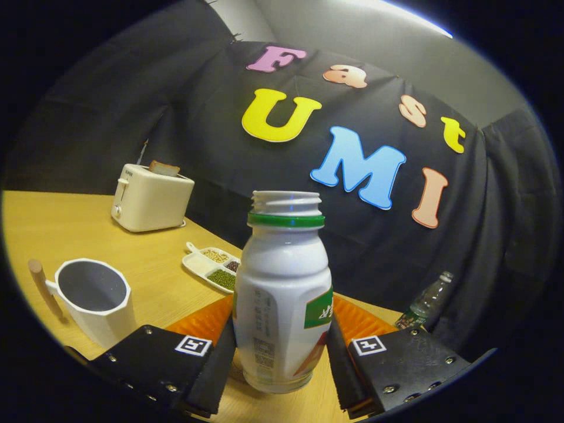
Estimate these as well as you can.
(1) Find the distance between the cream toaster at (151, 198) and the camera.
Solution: ~15.8 in
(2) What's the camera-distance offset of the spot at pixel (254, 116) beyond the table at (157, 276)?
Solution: ~17.7 in
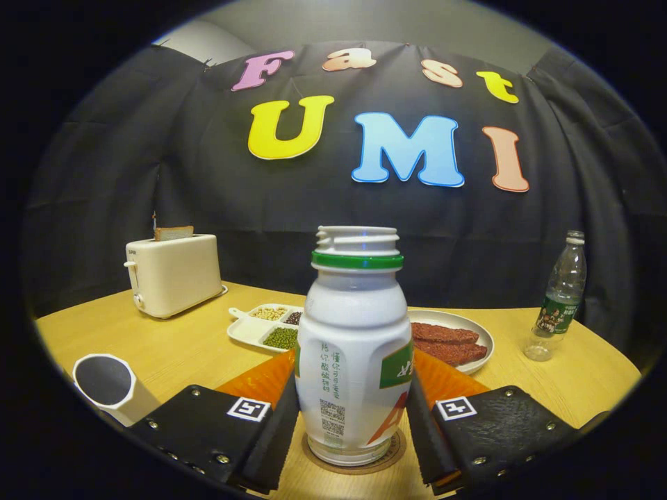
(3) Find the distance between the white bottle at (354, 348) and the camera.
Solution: ~3.0 in
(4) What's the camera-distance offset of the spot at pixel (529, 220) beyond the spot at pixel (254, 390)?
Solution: ~17.7 in
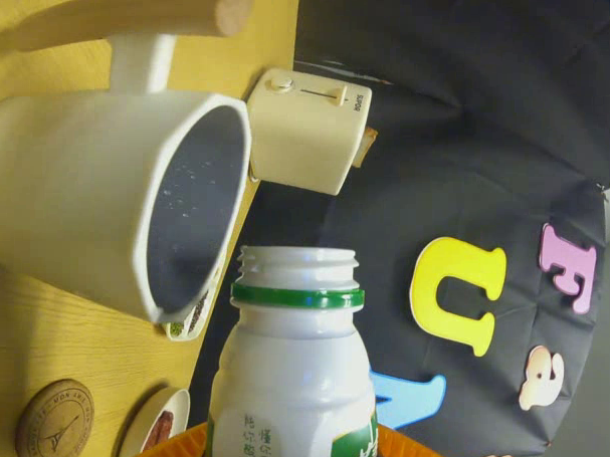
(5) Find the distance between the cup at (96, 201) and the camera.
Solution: ~2.2 in
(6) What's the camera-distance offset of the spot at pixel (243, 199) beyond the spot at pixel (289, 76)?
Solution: ~5.9 in
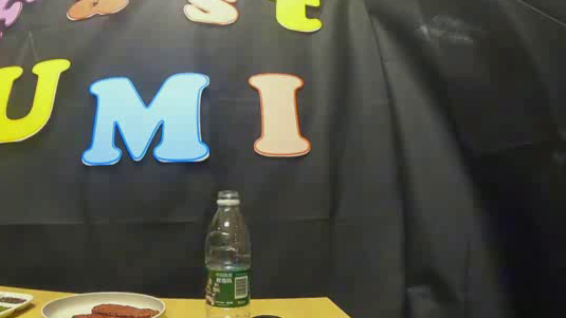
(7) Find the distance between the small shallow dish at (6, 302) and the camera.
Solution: ~15.8 in
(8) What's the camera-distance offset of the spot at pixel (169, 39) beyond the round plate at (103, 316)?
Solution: ~21.5 in
